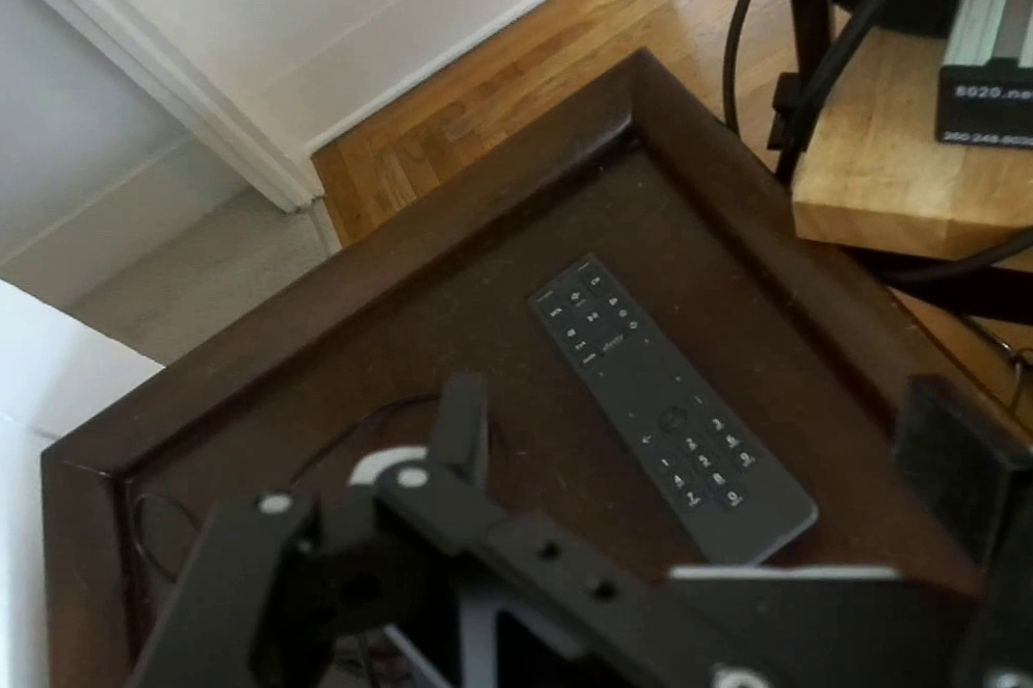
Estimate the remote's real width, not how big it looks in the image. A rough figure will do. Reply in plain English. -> Measured across, the remote comes to 4 centimetres.
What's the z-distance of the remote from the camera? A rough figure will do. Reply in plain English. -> From the look of it, the remote is 30 centimetres from the camera.
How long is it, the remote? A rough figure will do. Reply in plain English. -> The longest side of the remote is approximately 16 centimetres.
